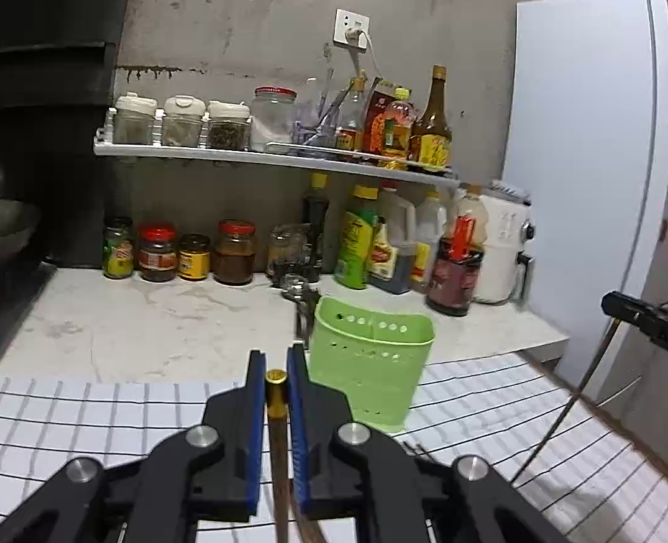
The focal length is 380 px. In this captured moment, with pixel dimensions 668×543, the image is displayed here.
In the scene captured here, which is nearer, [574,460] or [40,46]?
[574,460]

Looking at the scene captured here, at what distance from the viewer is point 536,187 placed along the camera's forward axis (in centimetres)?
97.3

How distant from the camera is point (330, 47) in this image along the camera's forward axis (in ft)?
2.598

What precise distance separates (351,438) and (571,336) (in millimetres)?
1014

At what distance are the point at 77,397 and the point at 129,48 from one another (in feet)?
2.265

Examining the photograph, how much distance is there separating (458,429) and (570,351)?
1.973ft

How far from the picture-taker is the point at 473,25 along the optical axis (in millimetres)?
902

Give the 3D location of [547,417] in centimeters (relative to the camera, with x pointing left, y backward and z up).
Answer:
(-35.3, -51.6, -22.8)

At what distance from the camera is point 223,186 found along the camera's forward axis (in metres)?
0.810

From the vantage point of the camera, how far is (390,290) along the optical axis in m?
0.938

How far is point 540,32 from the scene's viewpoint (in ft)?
2.832

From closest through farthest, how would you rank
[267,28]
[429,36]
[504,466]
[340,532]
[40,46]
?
[340,532]
[504,466]
[40,46]
[267,28]
[429,36]

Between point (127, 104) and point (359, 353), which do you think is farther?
point (127, 104)

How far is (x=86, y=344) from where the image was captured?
0.487 m

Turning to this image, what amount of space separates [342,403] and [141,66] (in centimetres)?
82.7

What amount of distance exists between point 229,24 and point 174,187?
391mm

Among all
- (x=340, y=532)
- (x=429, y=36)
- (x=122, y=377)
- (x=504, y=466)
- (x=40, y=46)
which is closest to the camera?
(x=340, y=532)

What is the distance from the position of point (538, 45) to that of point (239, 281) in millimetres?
1094

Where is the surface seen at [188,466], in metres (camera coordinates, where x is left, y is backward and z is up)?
(0.028, -0.067, -0.040)

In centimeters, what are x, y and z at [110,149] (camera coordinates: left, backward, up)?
(38.7, -56.9, 22.0)

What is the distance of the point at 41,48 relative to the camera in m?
0.496

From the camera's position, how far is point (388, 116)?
0.816m
